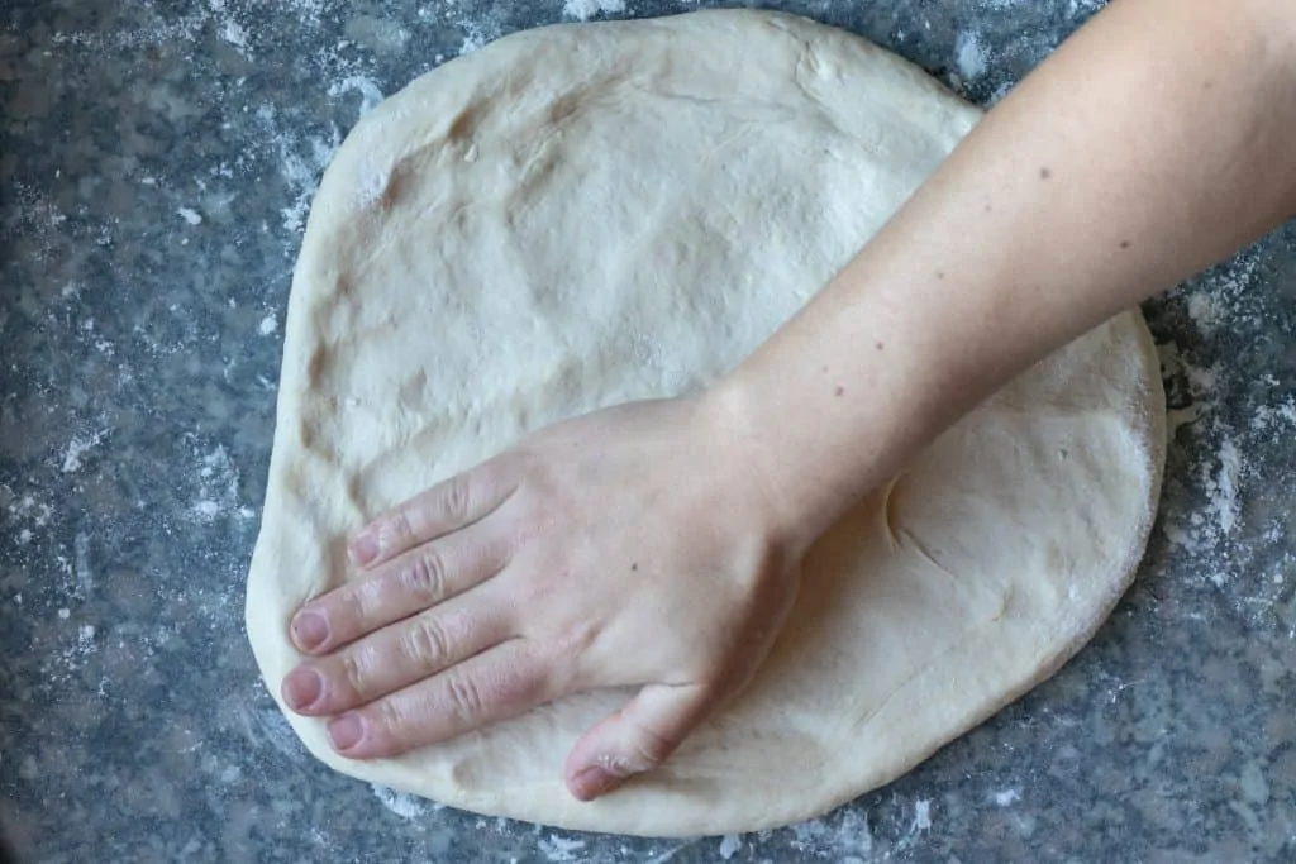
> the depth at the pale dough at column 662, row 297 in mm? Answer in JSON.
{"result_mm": 591}
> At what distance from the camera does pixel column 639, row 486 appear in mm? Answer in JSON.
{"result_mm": 549}
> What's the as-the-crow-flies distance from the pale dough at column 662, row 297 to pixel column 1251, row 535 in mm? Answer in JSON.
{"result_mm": 226}
